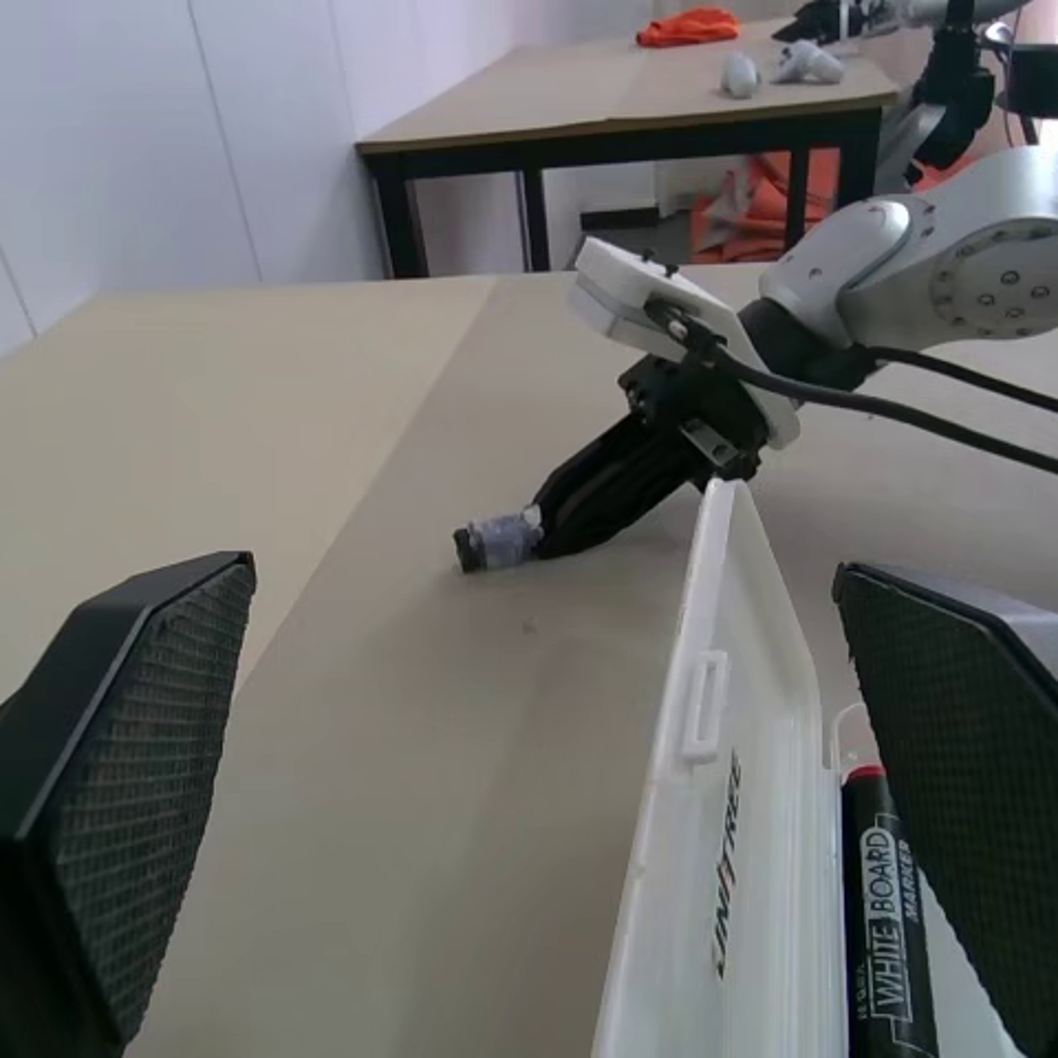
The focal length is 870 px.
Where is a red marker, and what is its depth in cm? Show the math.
Position in the image: (878, 880)
Edges: (846, 913), (923, 910)
Size in pixels = √((923 − 846)² + (913 − 910)²) = 77 px
Real size ≈ 1.8 cm
Distance = focal length × real size / size in pixels = 870 × 1.8 / 77 = 20.3 cm
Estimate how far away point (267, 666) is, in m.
0.34
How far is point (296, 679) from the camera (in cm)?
32.8
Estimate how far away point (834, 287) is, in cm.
32.7
